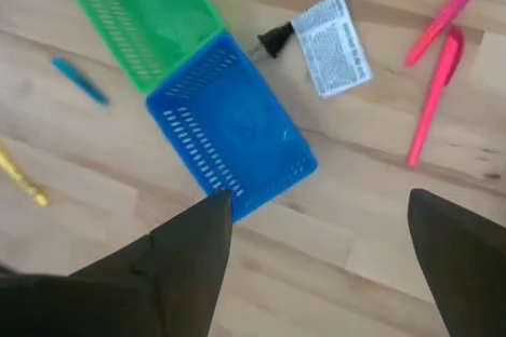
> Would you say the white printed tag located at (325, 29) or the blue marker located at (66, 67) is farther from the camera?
the blue marker
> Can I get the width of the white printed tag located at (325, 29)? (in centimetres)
5.5 centimetres
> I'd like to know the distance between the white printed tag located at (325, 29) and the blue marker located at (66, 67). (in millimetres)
321 millimetres
